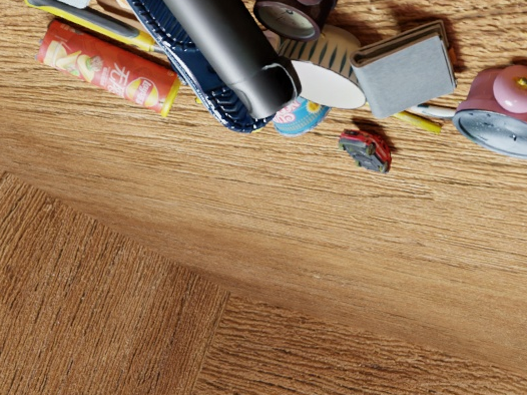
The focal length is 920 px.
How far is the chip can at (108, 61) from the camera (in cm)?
138.6
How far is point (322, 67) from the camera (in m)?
1.016
